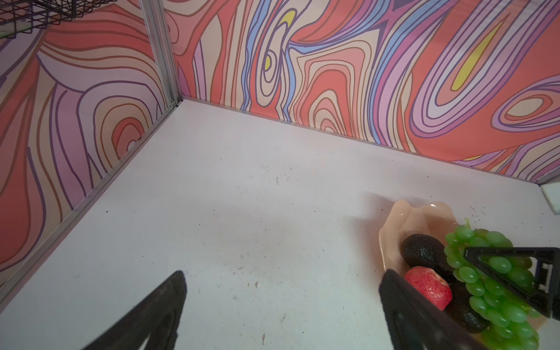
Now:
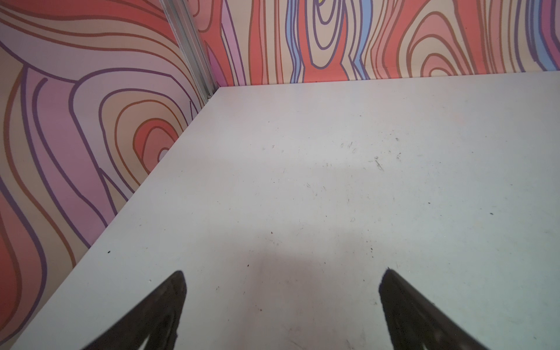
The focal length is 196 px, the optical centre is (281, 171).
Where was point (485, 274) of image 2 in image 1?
[301, 233]
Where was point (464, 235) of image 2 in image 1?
[301, 219]
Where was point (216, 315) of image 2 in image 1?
[181, 245]
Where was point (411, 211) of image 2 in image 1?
[284, 206]
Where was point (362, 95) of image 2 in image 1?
[282, 135]
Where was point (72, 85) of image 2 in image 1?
[80, 94]
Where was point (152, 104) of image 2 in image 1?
[129, 106]
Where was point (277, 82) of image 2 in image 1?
[231, 106]
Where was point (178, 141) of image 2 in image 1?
[151, 141]
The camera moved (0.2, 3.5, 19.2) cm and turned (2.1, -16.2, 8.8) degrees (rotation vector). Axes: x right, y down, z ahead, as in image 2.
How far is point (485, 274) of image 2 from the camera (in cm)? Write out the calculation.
Same point in image 1: (301, 233)
Lens distortion: small, but non-square pixels can throw off triangulation
Estimated depth ≈ 14.7 cm
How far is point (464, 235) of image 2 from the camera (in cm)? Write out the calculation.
Same point in image 1: (301, 219)
Lens distortion: small
Corrected for the turn = (301, 219) rotated by (-2.1, 16.2, -8.8) degrees = (369, 222)
Shift in x = 369 - 464 = -95 px
Pixels from centre = 369 - 281 = 88 px
Depth = (focal length * move right - pixels from centre * move ahead) / shift = (196 * 0.2 - 88 * 19.2) / (-95) = (39.2 - 1689.6) / (-95) = -1650.4 / (-95) = 17.4 cm
